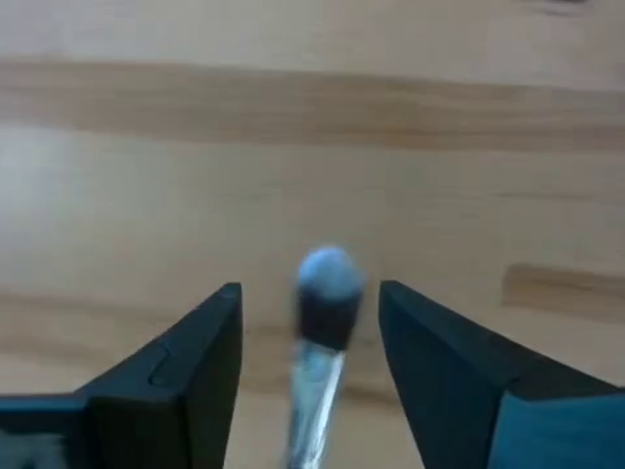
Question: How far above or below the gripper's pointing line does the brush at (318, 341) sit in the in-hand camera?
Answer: 2.7 centimeters down

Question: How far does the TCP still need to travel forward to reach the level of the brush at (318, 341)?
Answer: about 2.1 centimeters

